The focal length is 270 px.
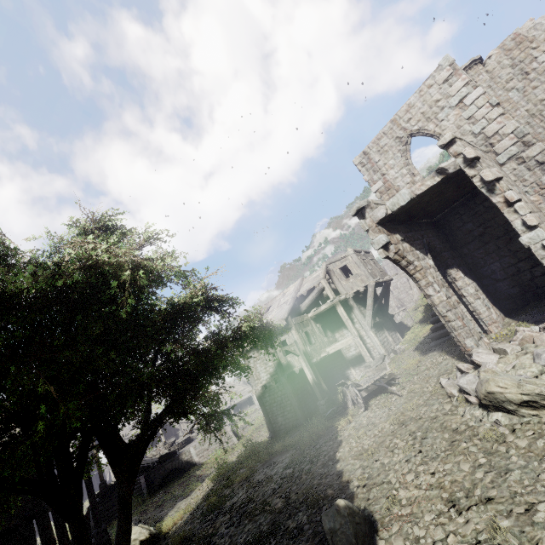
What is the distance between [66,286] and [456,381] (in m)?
9.70

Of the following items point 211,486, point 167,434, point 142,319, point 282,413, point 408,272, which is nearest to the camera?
point 142,319

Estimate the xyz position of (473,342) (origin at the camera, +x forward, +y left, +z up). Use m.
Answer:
(8.98, -6.61, -2.32)

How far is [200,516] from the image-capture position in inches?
458

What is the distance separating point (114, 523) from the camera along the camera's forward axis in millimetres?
19344

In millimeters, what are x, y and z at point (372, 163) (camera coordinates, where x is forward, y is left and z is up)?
(15469, -5680, 6163)

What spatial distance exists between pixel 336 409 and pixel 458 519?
31.0 ft

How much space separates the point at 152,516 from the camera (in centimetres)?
1680

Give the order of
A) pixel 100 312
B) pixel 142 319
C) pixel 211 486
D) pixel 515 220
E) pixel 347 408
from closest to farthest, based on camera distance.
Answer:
pixel 100 312 → pixel 142 319 → pixel 515 220 → pixel 347 408 → pixel 211 486

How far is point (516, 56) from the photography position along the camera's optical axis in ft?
35.8

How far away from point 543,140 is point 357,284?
12.1 meters

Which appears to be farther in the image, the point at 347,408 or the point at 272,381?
the point at 272,381

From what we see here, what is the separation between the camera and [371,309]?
64.0 feet

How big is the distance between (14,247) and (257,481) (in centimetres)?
1201

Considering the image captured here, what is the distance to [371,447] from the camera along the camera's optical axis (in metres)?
8.38

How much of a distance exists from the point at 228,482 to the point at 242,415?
3551 centimetres

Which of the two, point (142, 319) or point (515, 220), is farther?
point (515, 220)

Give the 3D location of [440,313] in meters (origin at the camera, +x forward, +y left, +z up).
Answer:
(9.50, -5.86, -1.44)

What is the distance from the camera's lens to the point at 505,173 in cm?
1105

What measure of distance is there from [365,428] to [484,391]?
17.2 ft

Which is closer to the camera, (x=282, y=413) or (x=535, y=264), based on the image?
(x=535, y=264)

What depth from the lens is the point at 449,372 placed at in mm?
10039

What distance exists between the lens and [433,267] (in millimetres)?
10484
